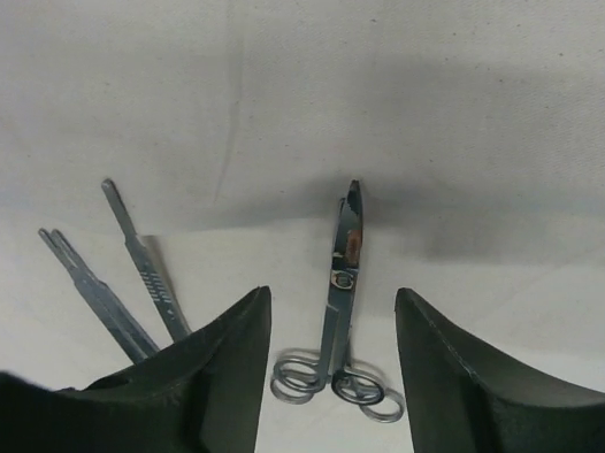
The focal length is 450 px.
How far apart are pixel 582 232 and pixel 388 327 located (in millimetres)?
84

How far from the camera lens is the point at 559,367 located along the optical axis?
0.18 metres

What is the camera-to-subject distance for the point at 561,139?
0.392 feet

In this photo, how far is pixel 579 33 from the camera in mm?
103

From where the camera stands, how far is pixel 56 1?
0.447 ft

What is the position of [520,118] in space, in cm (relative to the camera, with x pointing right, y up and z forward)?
(5.9, 2.9, 11.9)

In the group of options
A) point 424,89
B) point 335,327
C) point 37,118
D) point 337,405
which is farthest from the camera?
point 337,405

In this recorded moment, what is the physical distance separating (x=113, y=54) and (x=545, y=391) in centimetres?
14.4

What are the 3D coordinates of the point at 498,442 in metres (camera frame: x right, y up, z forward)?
(0.024, -0.027, 0.053)

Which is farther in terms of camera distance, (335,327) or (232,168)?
(335,327)

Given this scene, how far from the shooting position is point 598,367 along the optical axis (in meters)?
0.17

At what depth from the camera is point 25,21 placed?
0.14 m

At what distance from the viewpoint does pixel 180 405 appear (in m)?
0.06

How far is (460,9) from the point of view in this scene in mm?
108

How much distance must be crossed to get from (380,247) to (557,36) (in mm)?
85

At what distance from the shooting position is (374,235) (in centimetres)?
15.9

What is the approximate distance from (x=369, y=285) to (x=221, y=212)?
0.207 ft

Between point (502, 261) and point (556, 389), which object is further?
point (502, 261)

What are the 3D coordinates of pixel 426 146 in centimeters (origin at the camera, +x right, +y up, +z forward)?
(3.7, 2.4, 13.2)

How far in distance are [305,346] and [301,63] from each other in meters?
0.13

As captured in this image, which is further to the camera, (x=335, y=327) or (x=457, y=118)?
(x=335, y=327)

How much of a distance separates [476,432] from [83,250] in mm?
193

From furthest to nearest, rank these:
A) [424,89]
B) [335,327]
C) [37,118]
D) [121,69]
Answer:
[335,327] → [37,118] → [121,69] → [424,89]
